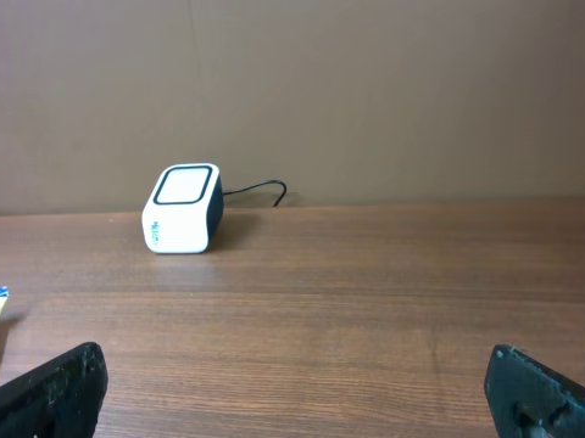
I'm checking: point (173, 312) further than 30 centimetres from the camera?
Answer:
yes
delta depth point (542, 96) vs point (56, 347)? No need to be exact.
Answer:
Around 14 centimetres deeper.
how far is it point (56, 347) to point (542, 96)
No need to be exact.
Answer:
They're about 65 centimetres apart.
